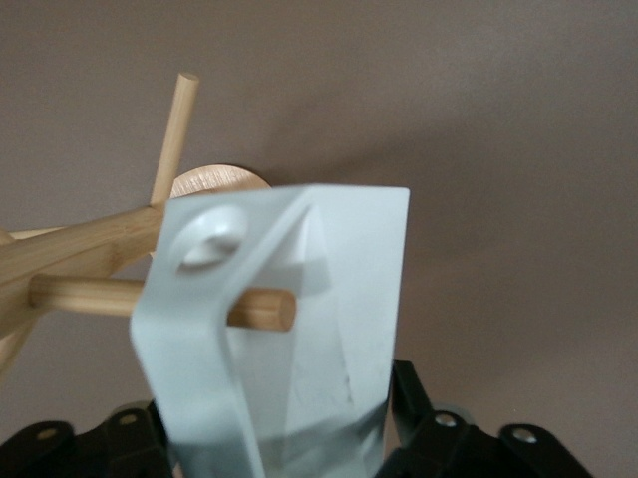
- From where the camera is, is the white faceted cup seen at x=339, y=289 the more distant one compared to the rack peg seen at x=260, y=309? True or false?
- true
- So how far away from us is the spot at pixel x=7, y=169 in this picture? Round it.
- 34 centimeters
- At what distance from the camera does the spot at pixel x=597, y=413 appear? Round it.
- 43 centimeters
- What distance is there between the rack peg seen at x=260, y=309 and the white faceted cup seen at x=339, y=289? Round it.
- 5 centimeters
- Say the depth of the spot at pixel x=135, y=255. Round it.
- 17 centimeters
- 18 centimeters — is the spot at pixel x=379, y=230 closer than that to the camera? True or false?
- true
